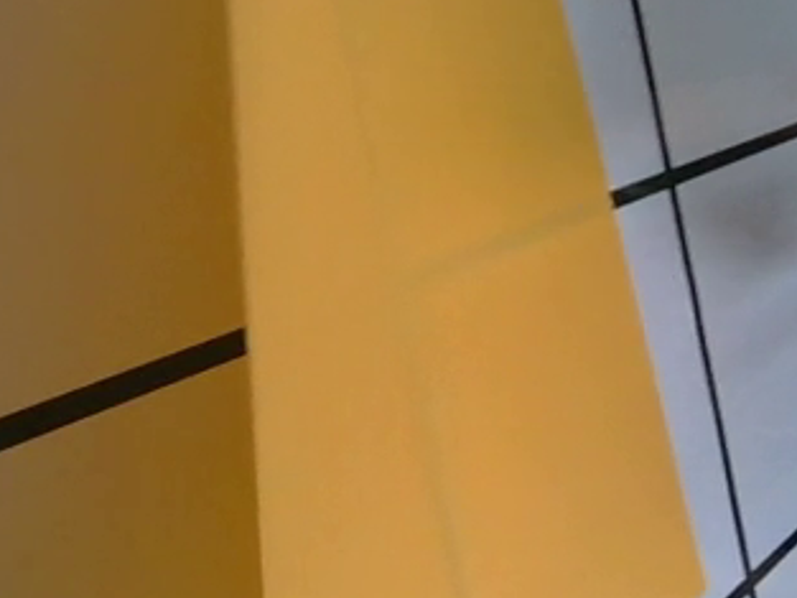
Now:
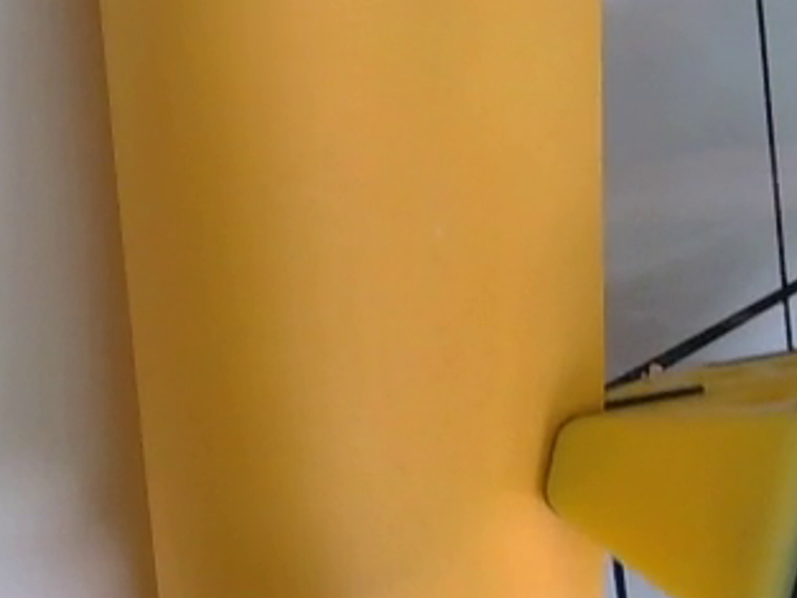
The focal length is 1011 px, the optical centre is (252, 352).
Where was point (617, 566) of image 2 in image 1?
[702, 331]
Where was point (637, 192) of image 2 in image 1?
[693, 4]
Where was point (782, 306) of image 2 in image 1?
out of view
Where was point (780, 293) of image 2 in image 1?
out of view
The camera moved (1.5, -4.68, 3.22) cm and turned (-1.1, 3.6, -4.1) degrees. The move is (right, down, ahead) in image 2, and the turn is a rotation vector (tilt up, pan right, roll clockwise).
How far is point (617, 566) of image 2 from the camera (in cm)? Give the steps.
Match in image 1: (702, 331)
Lens distortion: small
Corrected for the turn = (702, 331) rotated by (1.1, -3.6, 4.1) degrees = (629, 342)
Disparity in y = 342 - 566 = -224 px
Pixels from centre = 342 - 352 = -10 px
Depth = (focal length * move down - pixels from centre * move ahead) / disparity = (1011 * (-4.68) - (-10) * 3.22) / (-224) = (-4731.48 - (-32.2)) / (-224) = -4699.28 / (-224) = 21.0 cm
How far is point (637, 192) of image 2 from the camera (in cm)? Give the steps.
Match in image 1: (693, 4)
Lens distortion: small
Corrected for the turn = (693, 4) rotated by (1.1, -3.6, 4.1) degrees = (646, 21)
Disparity in y = 21 - 192 = -171 px
Pixels from centre = 21 - 352 = -331 px
Depth = (focal length * move down - pixels from centre * move ahead) / disparity = (1011 * (-4.68) - (-331) * 3.22) / (-171) = (-4731.48 - (-1065.82)) / (-171) = -3665.66 / (-171) = 21.4 cm
